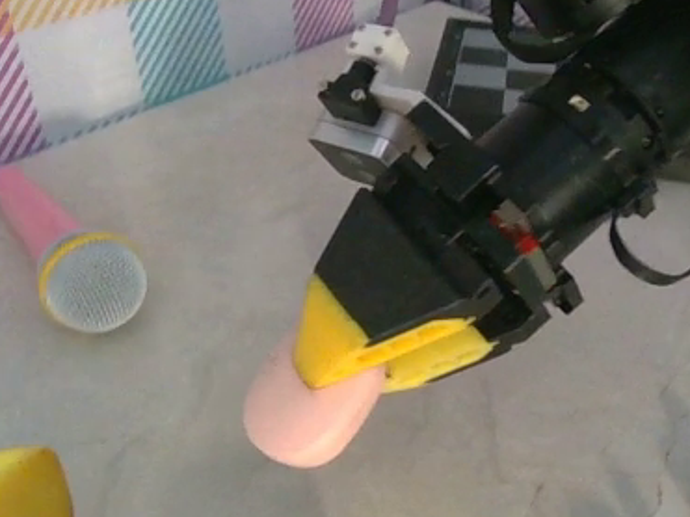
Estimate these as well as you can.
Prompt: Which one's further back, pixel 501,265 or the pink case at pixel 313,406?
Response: The pink case at pixel 313,406

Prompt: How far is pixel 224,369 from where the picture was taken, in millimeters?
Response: Approximately 385 mm

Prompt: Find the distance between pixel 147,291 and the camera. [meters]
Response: Approximately 0.432 m

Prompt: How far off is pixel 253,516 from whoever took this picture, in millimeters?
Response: Approximately 319 mm

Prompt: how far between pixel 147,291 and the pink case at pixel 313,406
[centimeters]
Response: Approximately 19.1 cm

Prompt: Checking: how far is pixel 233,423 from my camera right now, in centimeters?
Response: Approximately 35.8 cm

